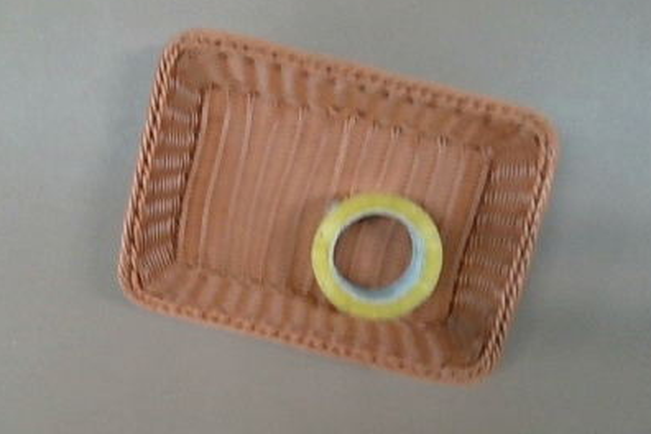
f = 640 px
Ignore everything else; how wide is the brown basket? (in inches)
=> 13.5 in
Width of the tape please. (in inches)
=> 4.5 in
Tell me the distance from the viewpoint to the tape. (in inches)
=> 22.2 in
